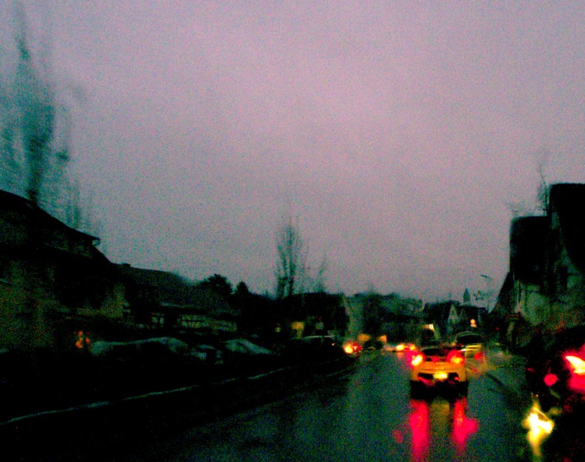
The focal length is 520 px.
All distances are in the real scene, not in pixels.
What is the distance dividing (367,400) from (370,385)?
4596mm

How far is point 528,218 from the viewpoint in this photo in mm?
13200

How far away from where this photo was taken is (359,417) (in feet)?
32.1

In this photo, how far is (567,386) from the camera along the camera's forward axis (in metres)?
7.32

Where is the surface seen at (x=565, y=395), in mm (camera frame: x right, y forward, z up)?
(4375, 7423, -2560)

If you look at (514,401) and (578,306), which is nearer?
(514,401)

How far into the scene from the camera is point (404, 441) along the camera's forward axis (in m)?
7.18

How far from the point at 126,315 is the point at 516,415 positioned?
41018 mm

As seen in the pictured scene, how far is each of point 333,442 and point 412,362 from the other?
7.95 meters

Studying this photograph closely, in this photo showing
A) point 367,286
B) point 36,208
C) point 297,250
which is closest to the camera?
point 36,208

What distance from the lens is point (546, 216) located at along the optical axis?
12641mm

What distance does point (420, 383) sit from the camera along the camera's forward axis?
1449 centimetres

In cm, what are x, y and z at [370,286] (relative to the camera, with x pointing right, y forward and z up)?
(810, 5491, -570)

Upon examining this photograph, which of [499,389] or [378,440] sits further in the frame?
[499,389]

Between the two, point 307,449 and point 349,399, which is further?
point 349,399

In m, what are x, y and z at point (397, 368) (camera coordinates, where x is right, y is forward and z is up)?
(3.00, 14.74, -3.97)

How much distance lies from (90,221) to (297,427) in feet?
36.2

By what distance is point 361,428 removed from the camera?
8490 millimetres

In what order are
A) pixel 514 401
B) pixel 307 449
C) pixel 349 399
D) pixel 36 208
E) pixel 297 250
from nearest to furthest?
pixel 307 449 → pixel 36 208 → pixel 514 401 → pixel 349 399 → pixel 297 250

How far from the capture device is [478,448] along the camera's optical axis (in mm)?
6350

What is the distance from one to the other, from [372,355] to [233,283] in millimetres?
16077

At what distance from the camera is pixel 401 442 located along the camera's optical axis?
710 cm

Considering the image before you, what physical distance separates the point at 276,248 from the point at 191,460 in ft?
51.4
